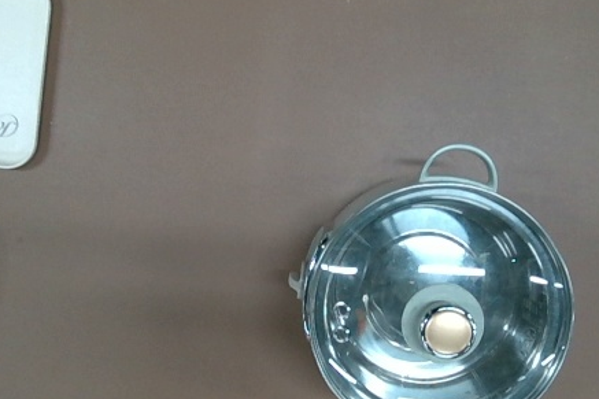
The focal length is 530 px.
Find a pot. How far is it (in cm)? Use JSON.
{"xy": [435, 291], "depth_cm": 44.9}
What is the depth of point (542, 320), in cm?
51.1
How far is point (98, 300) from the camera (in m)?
0.63
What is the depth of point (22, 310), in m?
0.63
